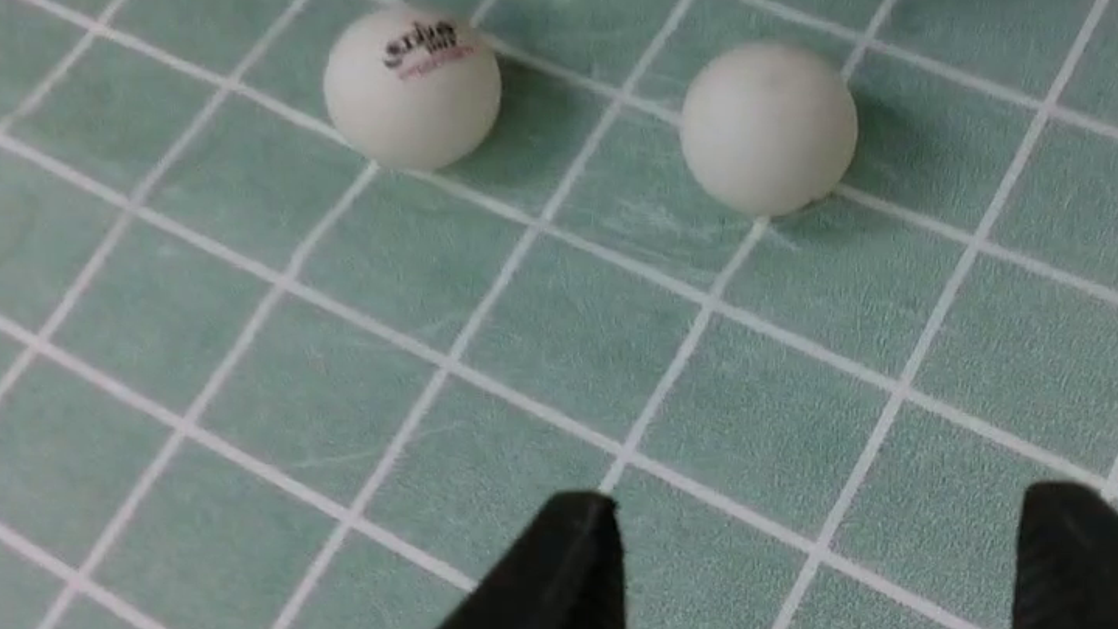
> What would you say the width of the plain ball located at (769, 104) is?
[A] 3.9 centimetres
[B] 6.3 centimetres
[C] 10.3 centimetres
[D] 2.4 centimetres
[A] 3.9 centimetres
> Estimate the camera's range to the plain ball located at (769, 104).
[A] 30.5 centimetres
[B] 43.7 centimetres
[A] 30.5 centimetres
